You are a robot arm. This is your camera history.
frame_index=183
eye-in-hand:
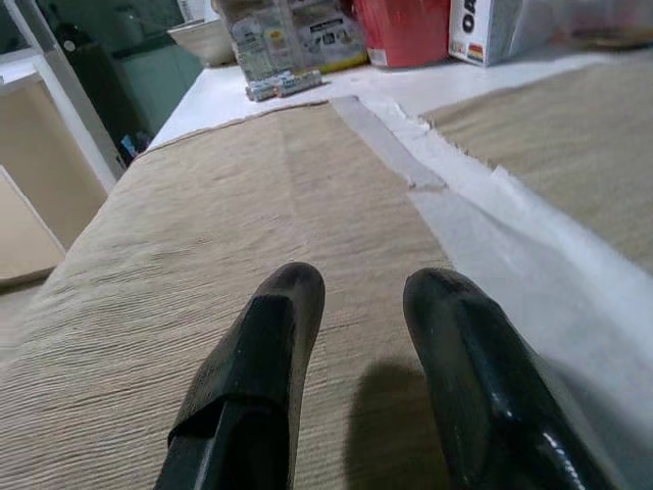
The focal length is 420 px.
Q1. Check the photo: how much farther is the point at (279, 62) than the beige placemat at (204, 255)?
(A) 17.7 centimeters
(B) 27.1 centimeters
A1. B

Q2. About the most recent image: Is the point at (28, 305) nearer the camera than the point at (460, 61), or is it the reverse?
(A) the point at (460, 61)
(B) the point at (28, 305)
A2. B

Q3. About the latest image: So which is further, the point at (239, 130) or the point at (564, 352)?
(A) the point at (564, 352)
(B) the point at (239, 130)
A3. B

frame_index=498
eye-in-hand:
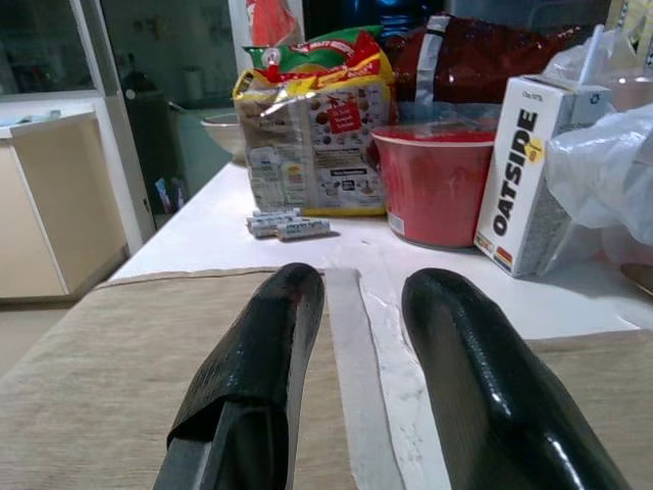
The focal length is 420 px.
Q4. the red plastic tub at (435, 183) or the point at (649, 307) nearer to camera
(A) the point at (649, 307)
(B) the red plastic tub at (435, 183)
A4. A

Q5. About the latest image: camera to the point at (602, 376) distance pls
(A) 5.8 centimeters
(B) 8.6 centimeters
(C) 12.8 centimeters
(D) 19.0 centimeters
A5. D

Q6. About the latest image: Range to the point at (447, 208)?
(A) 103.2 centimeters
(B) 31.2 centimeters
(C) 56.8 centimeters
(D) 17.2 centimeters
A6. B

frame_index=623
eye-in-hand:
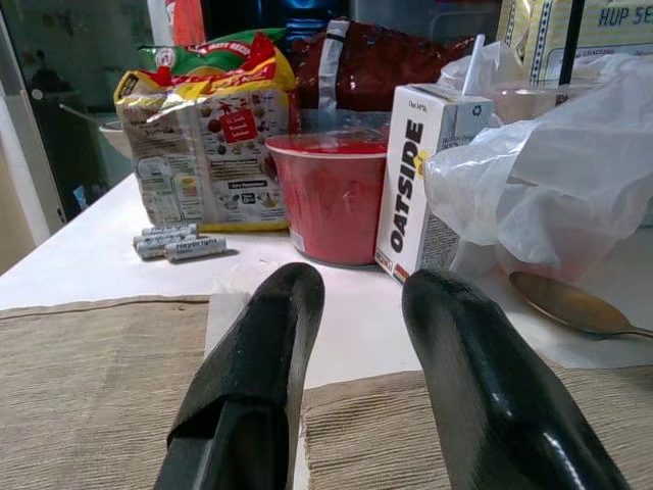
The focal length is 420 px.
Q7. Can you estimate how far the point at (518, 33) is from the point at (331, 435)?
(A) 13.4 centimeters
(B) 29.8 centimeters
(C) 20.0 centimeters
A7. B

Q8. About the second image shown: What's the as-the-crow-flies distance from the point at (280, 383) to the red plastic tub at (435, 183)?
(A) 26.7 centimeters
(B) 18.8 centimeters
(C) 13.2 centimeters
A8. A

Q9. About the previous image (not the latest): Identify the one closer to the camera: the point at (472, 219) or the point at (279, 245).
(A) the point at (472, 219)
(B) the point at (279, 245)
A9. A

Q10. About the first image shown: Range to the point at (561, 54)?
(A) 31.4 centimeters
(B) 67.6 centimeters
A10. A

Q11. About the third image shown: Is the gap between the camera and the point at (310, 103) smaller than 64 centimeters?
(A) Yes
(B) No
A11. A

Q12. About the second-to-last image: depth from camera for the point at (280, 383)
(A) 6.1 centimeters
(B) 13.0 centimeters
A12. A

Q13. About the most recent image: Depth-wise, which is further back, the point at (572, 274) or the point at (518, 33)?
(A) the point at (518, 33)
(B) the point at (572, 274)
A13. A

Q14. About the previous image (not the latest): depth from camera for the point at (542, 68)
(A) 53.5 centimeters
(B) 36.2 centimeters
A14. B

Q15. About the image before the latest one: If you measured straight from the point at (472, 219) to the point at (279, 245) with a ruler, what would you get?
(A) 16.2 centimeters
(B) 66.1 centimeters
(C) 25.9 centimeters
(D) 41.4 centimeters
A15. A

